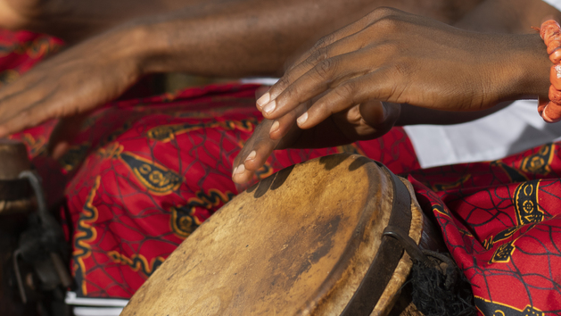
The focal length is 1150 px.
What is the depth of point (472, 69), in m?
0.790
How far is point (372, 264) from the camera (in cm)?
74.2
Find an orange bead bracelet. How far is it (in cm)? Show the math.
Position in the image: (556, 74)
Edge pixels: (555, 20), (556, 120)
Size in pixels = sqrt((556 - 555)**2 + (120 - 20)**2) = 100 px
True size ~ 7.0 cm
Depth = focal length * true size / size in pixels = 1150 * 7.0 / 100 = 80.5 cm
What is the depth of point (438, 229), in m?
0.788
